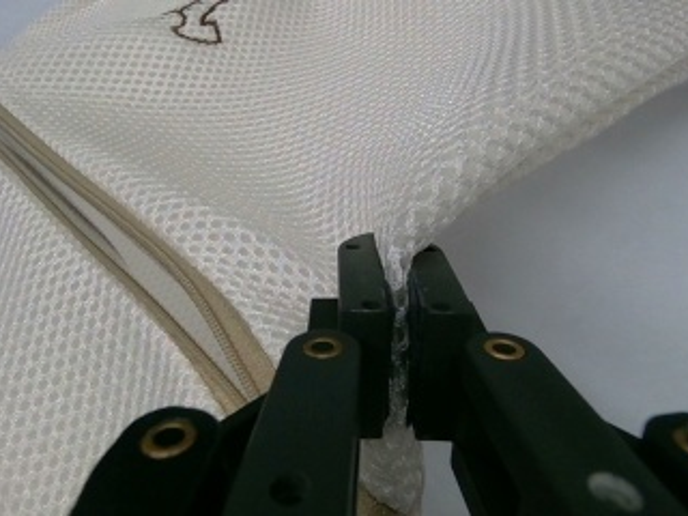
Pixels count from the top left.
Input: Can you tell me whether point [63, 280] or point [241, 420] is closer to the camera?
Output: Point [241, 420].
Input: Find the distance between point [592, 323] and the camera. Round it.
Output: 14 cm.
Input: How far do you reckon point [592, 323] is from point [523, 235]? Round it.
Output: 4 cm.
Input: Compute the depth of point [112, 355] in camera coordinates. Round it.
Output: 11 cm.
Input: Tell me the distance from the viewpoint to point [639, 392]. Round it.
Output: 13 cm.
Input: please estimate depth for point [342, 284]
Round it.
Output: 9 cm.
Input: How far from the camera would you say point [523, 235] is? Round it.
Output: 17 cm.
